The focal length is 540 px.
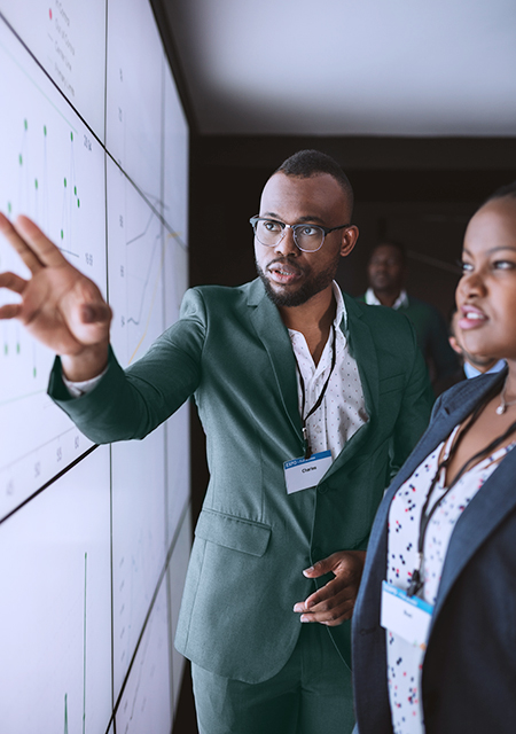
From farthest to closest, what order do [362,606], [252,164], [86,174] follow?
1. [252,164]
2. [86,174]
3. [362,606]

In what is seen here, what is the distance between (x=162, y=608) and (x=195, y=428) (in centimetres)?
206

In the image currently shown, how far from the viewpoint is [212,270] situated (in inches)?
178

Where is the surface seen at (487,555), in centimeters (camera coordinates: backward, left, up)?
(-77, -33, -27)

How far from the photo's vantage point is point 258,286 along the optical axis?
54.8 inches

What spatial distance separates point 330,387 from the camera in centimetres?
137

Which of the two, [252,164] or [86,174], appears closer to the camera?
[86,174]

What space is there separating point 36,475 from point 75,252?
49cm

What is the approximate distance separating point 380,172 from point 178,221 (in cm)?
213

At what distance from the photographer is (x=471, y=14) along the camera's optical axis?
257cm

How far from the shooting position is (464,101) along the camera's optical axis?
368cm

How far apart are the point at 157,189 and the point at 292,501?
5.28 ft

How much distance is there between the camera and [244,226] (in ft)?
16.4

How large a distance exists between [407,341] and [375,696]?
34.2 inches

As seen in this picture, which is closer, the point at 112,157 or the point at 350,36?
the point at 112,157

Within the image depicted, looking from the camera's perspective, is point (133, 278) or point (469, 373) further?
point (469, 373)

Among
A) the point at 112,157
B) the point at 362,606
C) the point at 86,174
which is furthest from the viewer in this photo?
the point at 112,157

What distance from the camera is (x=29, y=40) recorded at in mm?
901

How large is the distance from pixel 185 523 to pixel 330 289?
7.66 feet

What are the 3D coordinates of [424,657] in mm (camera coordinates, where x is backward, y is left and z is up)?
(-845, -261, -455)

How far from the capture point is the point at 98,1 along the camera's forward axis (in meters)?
1.33

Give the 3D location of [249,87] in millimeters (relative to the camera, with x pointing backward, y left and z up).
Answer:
(-3439, 55, 1780)

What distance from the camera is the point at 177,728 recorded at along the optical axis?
271 cm
